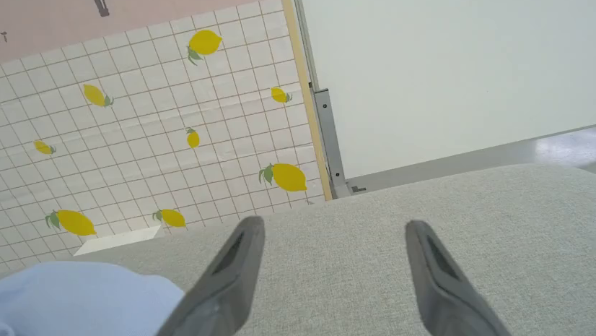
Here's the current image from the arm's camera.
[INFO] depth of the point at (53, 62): 33.1 inches
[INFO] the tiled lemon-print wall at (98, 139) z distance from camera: 35.7 inches
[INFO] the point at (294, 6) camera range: 34.0 inches
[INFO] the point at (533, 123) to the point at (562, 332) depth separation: 34.7 inches
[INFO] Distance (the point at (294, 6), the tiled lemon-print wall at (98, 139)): 22.6 inches
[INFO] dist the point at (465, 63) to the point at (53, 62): 41.4 inches
